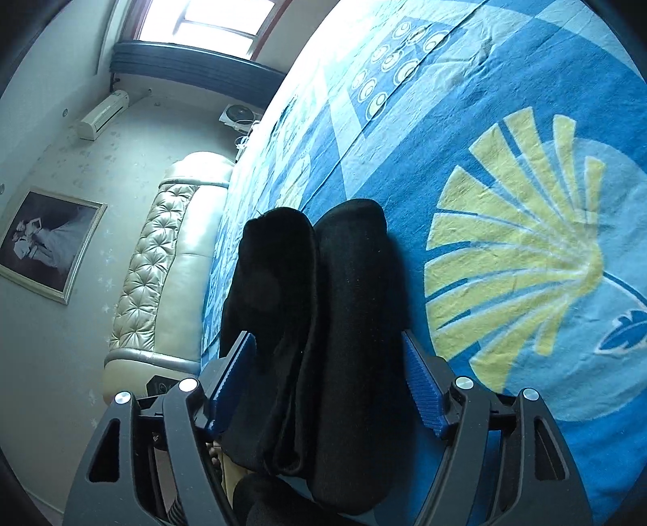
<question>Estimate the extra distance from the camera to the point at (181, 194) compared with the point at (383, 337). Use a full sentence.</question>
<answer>The depth of the point at (181, 194) minus the depth of the point at (383, 337) comes out to 136.1 centimetres.</answer>
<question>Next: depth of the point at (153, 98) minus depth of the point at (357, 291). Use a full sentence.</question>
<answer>The point at (153, 98) is more remote from the camera than the point at (357, 291) by 179.0 centimetres.</answer>
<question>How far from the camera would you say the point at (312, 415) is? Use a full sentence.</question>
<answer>The camera depth at the point at (312, 415) is 11.1 centimetres.</answer>
